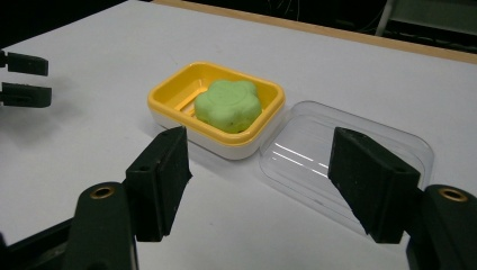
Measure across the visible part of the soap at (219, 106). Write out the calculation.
Physical size: about 6.4 cm
Edge pixels: (194, 106), (261, 106)
Size in pixels = 261 - 194 = 67 px
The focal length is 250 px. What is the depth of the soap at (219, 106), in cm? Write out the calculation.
Depth = focal length * physical size / size in pixels = 250 * 6.4 / 67 = 23.9 cm
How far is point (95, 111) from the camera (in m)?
0.301
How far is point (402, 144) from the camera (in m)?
0.231
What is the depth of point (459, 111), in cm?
26.0
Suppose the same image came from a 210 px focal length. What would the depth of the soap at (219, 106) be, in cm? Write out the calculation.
Depth = focal length * physical size / size in pixels = 210 * 6.4 / 67 = 20.1 cm
